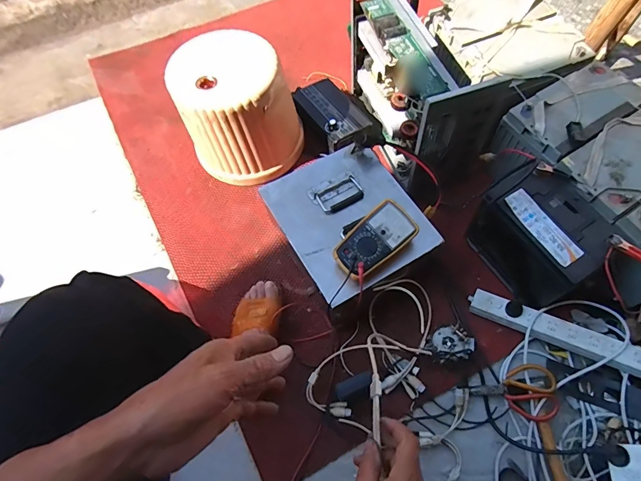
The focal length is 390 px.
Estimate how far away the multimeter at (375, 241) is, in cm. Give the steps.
Edges: (340, 268), (406, 212)
Actual size ≈ 16.7 cm
Apparent size = √((406 - 340)² + (268 - 212)²) = 87 px
Distance from the camera = focal length × actual size / apparent size = 390 × 16.7 / 87 = 74.9 cm
